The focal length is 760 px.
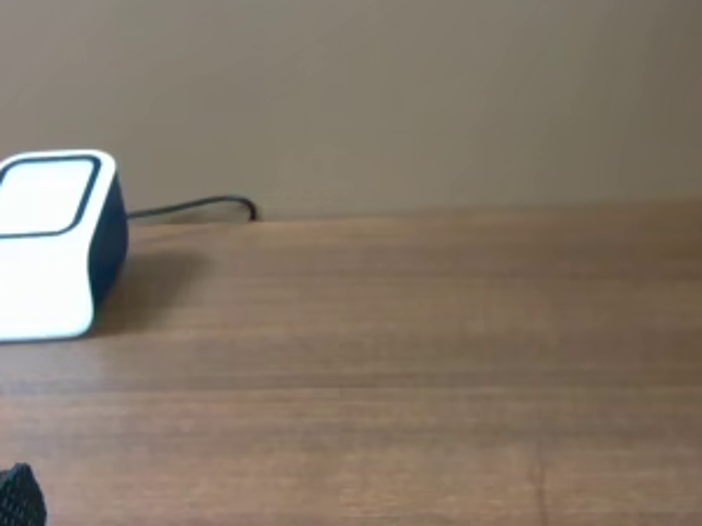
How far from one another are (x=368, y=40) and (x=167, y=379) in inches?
11.44

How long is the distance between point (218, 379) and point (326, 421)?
0.257 ft

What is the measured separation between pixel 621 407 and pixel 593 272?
0.148 metres

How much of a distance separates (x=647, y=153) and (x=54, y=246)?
0.444 metres

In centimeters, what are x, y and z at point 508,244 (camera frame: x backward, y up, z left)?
(-56.9, 1.4, -12.1)

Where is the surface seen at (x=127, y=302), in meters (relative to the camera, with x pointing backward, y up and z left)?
(-0.536, -0.027, 0.152)

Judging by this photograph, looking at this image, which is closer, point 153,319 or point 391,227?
point 153,319

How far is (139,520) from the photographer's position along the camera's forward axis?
0.353 meters

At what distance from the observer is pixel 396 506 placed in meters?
0.345

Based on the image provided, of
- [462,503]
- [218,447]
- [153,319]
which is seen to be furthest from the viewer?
[153,319]

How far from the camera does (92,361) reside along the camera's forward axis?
0.474 meters

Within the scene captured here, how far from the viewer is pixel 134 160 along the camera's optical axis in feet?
2.066

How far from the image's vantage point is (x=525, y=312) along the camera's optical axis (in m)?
0.482

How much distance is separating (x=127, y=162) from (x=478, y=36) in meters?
0.300

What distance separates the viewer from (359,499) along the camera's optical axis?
0.352 m

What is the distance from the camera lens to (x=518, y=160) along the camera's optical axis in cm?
60.7

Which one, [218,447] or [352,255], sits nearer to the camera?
[218,447]

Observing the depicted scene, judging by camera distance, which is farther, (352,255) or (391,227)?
(391,227)

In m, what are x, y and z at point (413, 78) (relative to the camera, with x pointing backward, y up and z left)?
(-0.581, 0.143, -0.049)

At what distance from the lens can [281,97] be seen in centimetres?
59.6

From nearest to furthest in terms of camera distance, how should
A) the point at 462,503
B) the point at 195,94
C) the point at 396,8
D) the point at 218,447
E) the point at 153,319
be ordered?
1. the point at 462,503
2. the point at 218,447
3. the point at 153,319
4. the point at 396,8
5. the point at 195,94

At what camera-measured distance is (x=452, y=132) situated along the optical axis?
599mm

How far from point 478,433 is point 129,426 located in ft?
0.601
